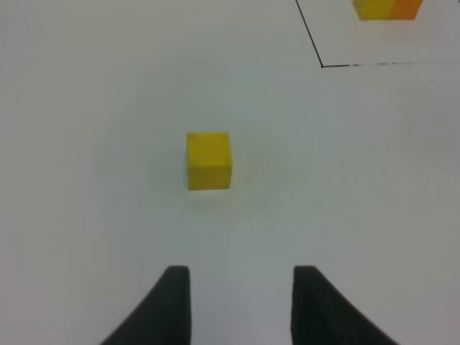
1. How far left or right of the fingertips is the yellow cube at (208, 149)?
I'd say 2.4 cm left.
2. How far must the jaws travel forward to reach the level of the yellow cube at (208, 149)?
About 25.2 cm along the axis.
